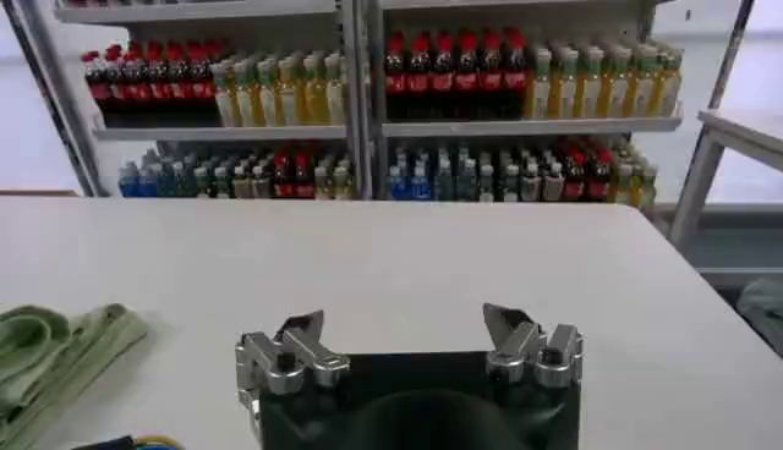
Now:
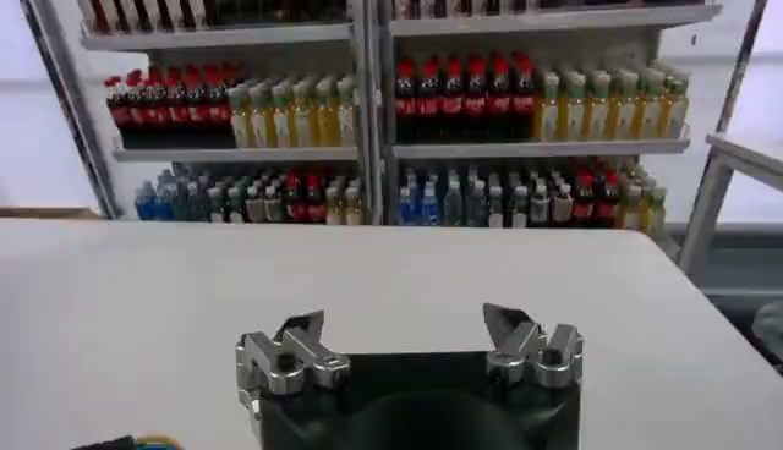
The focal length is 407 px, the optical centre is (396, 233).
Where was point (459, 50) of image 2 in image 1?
[450, 25]
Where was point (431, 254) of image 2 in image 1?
[419, 231]
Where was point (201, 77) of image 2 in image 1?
[183, 52]
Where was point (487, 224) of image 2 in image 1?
[478, 203]
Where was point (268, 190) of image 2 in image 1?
[255, 169]
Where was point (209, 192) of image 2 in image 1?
[195, 172]
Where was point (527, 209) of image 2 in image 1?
[518, 188]
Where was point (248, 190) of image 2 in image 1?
[235, 170]
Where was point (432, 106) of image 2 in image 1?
[422, 83]
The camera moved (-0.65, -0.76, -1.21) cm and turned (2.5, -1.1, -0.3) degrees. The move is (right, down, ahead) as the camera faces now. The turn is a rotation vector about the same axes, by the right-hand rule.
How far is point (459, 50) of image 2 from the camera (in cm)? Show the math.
In image 1: (450, 25)
Lens distortion: small
With the camera's turn undone = (450, 25) rotated by (-2.5, 1.1, 0.3) degrees = (458, 47)
Disparity in y = 47 − 50 = -3 px, too small to triangulate
Estimated depth ≈ 139.7 cm
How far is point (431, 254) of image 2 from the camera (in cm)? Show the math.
In image 1: (419, 231)
Lens distortion: small
With the camera's turn undone = (419, 231) rotated by (-2.5, 1.1, 0.3) degrees = (427, 249)
Disparity in y = 249 − 254 = -5 px, too small to triangulate
Estimated depth ≈ 54.6 cm
